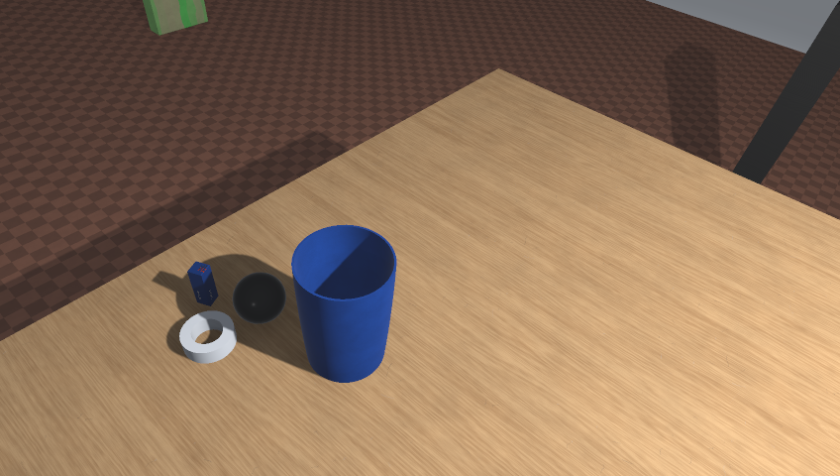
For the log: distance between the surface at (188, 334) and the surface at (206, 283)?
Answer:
About 5.9 cm
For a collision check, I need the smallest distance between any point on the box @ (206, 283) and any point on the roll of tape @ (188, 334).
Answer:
About 2.1 cm
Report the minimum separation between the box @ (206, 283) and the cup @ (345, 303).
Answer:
About 12.0 cm
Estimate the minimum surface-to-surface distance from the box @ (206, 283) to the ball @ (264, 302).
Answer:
About 3.1 cm
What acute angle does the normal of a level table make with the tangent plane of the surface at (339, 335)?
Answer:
About 2°
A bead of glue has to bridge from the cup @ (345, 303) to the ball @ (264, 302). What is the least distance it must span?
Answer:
About 3.4 cm
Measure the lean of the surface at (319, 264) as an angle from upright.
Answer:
About 1°
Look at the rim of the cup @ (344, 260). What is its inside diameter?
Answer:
About 9.0 cm
